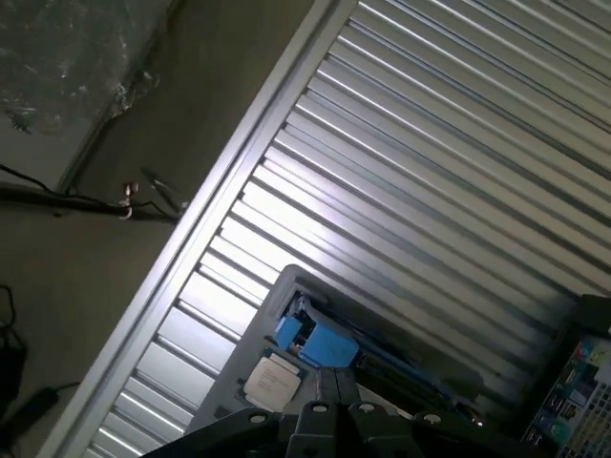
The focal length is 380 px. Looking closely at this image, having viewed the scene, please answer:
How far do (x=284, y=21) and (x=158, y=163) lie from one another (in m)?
0.623

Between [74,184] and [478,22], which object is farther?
[74,184]

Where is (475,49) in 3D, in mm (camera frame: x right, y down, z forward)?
(167, -180, 364)

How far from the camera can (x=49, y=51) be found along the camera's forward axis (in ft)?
3.218

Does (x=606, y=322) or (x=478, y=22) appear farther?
(x=478, y=22)

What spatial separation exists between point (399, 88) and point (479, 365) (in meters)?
0.276

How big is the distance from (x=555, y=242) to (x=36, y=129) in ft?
4.185

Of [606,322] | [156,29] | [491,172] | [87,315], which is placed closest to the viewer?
[606,322]

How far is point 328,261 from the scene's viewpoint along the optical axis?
0.357m

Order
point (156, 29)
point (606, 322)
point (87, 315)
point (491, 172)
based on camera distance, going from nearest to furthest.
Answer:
point (606, 322)
point (491, 172)
point (156, 29)
point (87, 315)

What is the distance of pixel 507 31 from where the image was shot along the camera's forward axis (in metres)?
0.363

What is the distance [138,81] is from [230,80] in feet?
0.913

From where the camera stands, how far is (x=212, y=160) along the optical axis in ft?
3.946

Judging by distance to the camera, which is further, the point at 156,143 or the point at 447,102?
the point at 156,143

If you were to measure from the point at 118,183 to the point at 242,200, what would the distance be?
1.012 metres

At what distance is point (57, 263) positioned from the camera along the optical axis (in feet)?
3.986

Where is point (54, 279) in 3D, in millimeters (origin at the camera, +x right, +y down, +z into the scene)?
(-814, 149, 1212)

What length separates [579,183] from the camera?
1.162 ft

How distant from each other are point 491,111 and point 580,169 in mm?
101

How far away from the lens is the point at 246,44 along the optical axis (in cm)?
122.6

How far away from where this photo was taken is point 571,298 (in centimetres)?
35.1

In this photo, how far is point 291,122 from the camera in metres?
0.365

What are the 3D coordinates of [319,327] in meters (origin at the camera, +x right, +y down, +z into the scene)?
(0.008, 0.049, 0.196)
